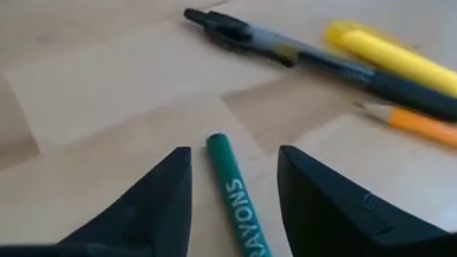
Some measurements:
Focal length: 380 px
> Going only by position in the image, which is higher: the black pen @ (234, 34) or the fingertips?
the black pen @ (234, 34)
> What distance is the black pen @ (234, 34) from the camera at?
174 mm
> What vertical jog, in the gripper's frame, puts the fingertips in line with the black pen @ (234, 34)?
21 mm up
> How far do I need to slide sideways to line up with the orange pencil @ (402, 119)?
73 mm to the right
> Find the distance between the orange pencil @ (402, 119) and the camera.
157 mm
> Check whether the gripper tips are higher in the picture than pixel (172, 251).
yes
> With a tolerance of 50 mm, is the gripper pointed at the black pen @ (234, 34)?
yes
